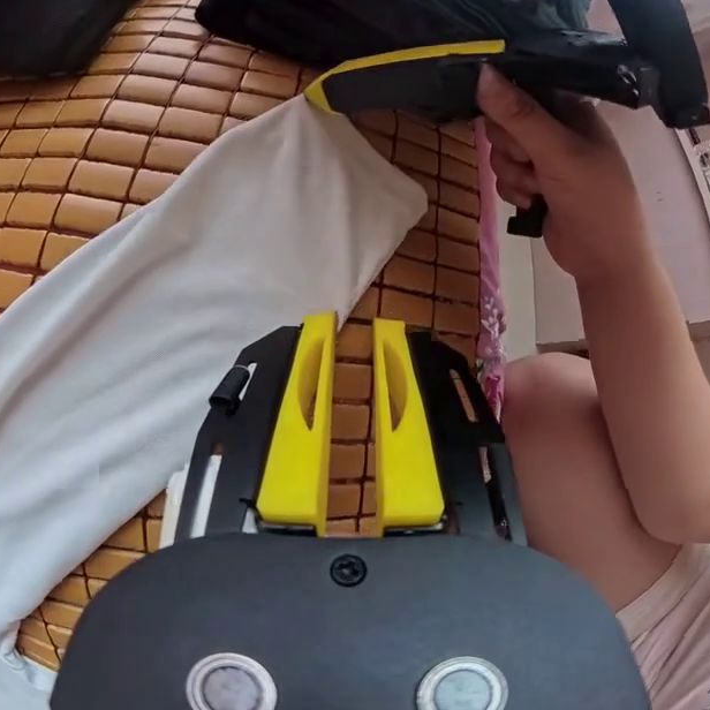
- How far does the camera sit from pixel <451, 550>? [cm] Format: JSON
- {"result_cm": 5.3}
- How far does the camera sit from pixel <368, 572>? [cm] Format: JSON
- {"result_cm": 5.0}
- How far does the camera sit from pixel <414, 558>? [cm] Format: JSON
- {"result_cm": 5.2}
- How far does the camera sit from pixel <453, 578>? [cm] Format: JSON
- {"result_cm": 4.8}
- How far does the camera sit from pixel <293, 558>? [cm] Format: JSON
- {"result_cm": 5.2}
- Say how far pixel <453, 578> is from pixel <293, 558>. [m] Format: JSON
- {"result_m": 0.028}
